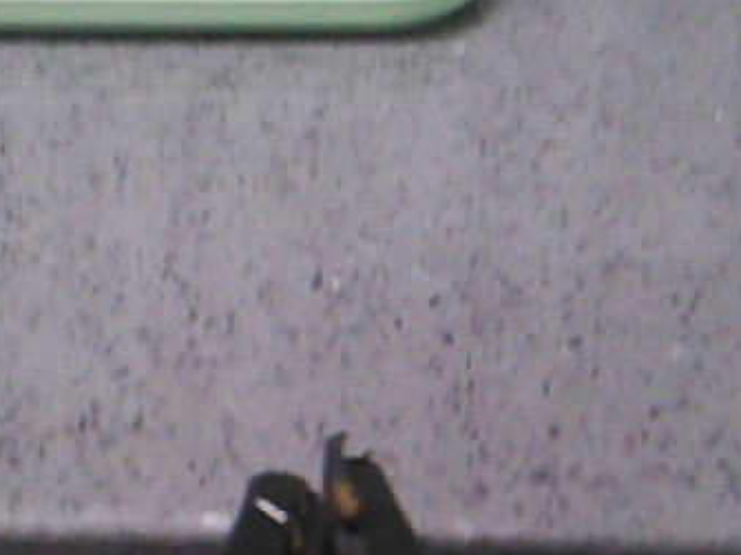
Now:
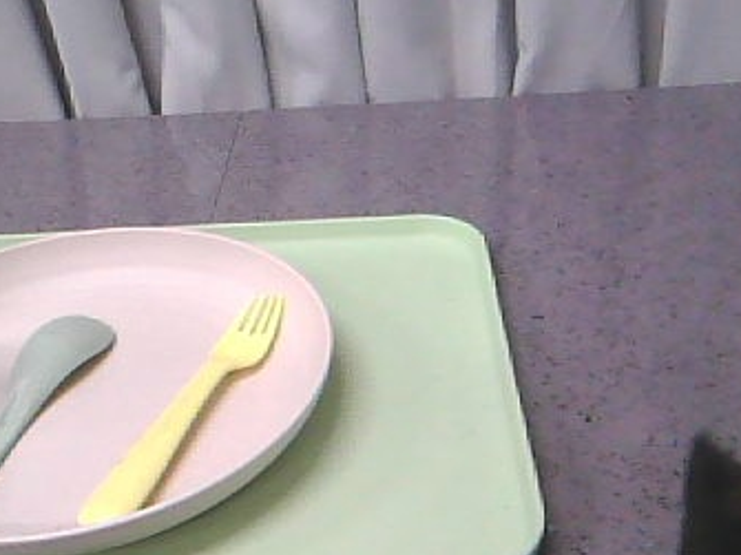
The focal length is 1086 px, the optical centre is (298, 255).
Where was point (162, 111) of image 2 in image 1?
out of view
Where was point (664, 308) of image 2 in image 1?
out of view
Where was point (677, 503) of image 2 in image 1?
out of view
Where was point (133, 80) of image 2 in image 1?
out of view
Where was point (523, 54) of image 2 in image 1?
out of view
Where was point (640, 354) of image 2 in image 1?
out of view
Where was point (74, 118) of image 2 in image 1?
out of view
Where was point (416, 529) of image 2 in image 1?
out of view
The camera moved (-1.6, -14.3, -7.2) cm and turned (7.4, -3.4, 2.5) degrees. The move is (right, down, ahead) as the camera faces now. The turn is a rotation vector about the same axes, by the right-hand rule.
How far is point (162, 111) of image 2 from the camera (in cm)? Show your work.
In image 1: out of view, so can't triangulate
Depth ~ 80.9 cm
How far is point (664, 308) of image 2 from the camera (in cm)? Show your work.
In image 1: out of view, so can't triangulate
Depth ~ 52.4 cm
